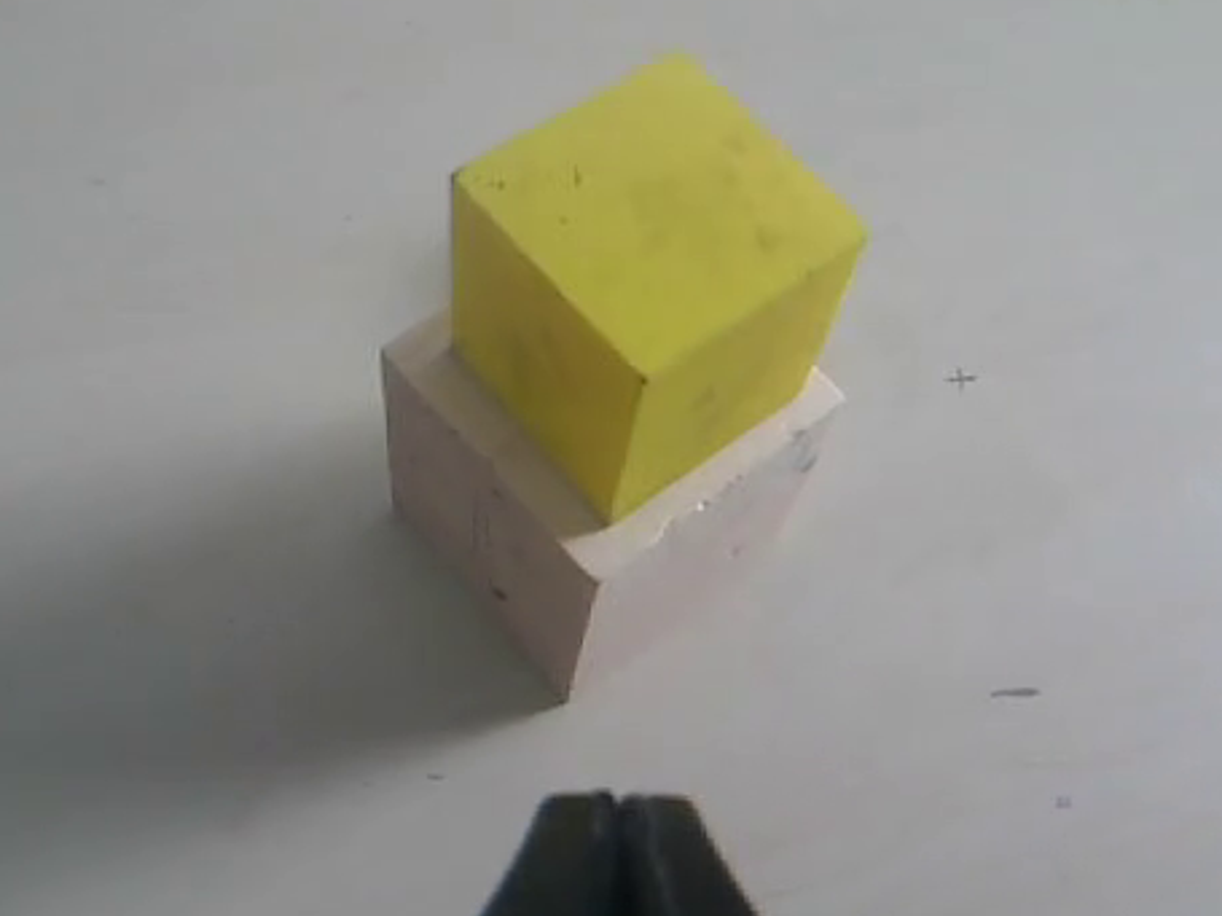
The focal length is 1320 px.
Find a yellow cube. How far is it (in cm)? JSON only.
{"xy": [653, 264], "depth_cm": 24.9}
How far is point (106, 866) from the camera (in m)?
0.322
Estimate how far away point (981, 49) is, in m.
0.489
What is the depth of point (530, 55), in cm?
46.1
